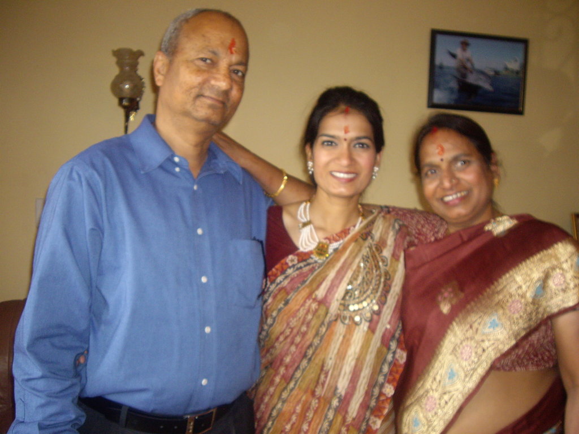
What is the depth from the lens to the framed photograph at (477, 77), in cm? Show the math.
Edge pixels: (428, 72), (526, 72)
True span parallel to the image plane ≈ 36.0 cm
Span in pixels = 526 - 428 = 98 px
Focal length ≈ 640 px
Distance = focal length × true span / span in pixels = 640 × 36.0 / 98 = 235.1 cm
